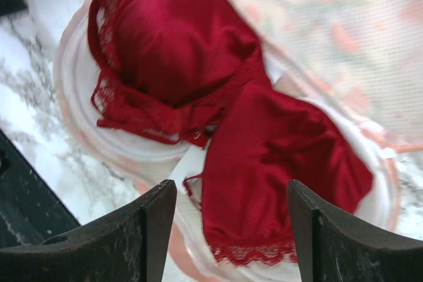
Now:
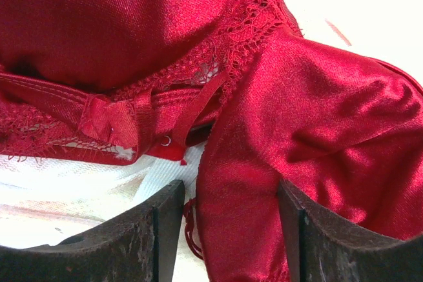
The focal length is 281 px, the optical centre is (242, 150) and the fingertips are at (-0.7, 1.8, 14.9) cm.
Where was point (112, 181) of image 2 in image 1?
[164, 156]
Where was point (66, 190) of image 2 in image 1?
[142, 157]
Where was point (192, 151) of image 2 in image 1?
[207, 142]
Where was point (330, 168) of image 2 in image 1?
[286, 164]
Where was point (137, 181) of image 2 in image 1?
[177, 160]
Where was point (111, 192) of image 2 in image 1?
[162, 163]
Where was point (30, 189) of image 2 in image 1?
[127, 150]
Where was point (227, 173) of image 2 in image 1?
[223, 160]
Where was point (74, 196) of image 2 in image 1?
[145, 163]
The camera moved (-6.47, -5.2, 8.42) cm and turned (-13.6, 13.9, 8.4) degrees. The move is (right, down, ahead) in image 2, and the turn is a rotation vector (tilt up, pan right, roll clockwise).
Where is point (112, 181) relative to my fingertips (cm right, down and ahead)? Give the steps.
In image 1: (164, 156)
Lens distortion: small
Corrected for the turn = (164, 156) rotated by (13.6, -13.9, -8.4) degrees = (78, 104)
Disparity in y = 104 − 181 = -77 px
Pixels from centre = 104 − 150 = -46 px
Depth = (focal length × move down − pixels from centre × move ahead) ÷ disparity = (281 × (-5.2) − (-46) × 8.42) ÷ (-77) = (-1461.2 − (-387.32)) ÷ (-77) = -1073.88 ÷ (-77) = 13.9 cm
Right of the camera = (x − centre x) × depth ÷ focal length = (112 − 242) × 13.9 ÷ 281 = -6.4 cm
Down from the camera = (y − centre y) × depth ÷ focal length = (181 − 150) × 13.9 ÷ 281 = 1.5 cm
Offset = (right, down, depth) − fingertips = (-6.4, 1.5, 13.9) − (-0.7, 1.8, 14.9) = (-5.7, -0.3, -1.0) cm
Would the fingertips close on that exact spot? no
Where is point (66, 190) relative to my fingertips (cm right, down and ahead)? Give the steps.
In image 1: (142, 157)
Lens distortion: small
Corrected for the turn = (142, 157) rotated by (13.6, -13.9, -8.4) degrees = (51, 108)
Disparity in y = 108 − 190 = -82 px
Pixels from centre = 108 − 150 = -42 px
Depth = (focal length × move down − pixels from centre × move ahead) ÷ disparity = (281 × (-5.2) − (-42) × 8.42) ÷ (-82) = (-1461.2 − (-353.64)) ÷ (-82) = -1107.56 ÷ (-82) = 13.5 cm
Right of the camera = (x − centre x) × depth ÷ focal length = (66 − 242) × 13.5 ÷ 281 = -8.5 cm
Down from the camera = (y − centre y) × depth ÷ focal length = (190 − 150) × 13.5 ÷ 281 = 1.9 cm
Offset = (right, down, depth) − fingertips = (-8.5, 1.9, 13.5) − (-0.7, 1.8, 14.9) = (-7.8, 0.1, -1.4) cm
Would the fingertips close on that exact spot? no
